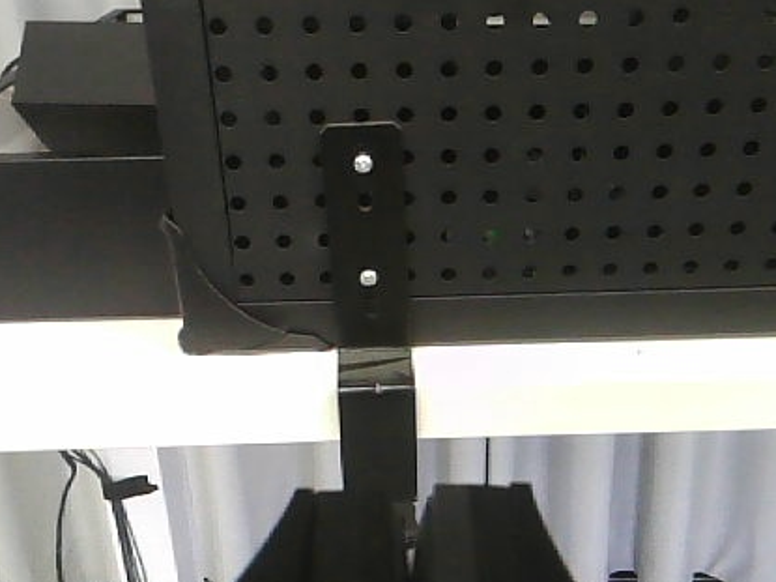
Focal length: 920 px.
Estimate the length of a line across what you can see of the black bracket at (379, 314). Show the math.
Actual size ≈ 2.8 cm
Opposite edges: (337, 316), (406, 313)
Size in the image = √((406 - 337)² + (316 - 313)²) = 69 px
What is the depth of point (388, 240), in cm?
35.1
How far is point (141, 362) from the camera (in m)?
0.377
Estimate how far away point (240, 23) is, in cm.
31.6
